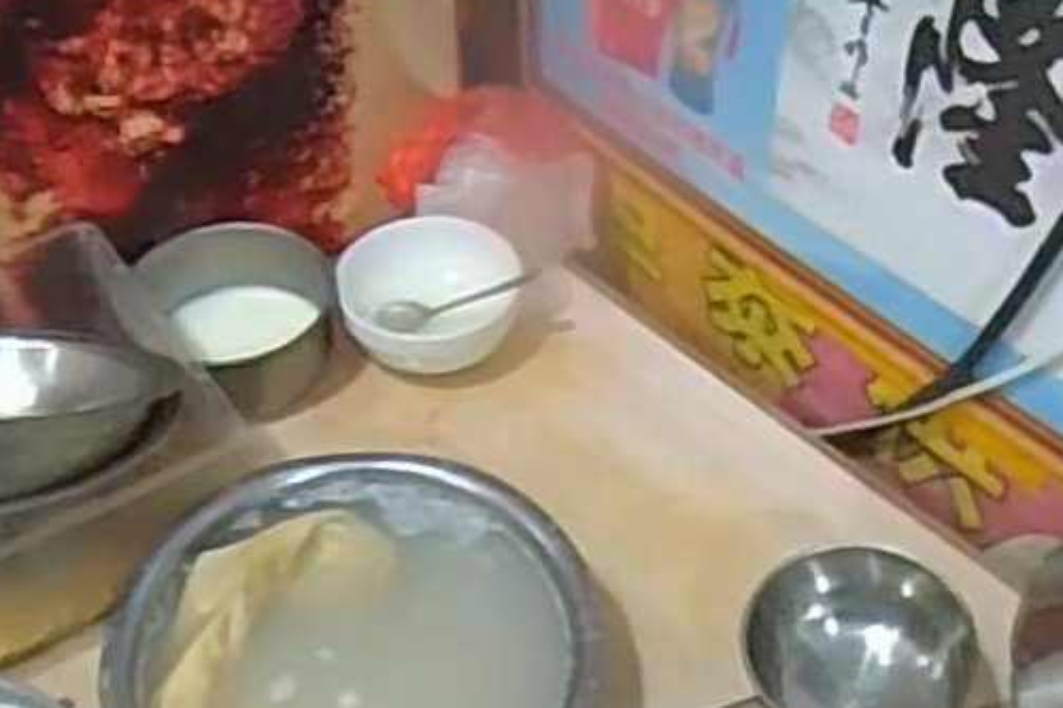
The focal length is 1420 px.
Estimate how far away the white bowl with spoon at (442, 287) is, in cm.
122.8
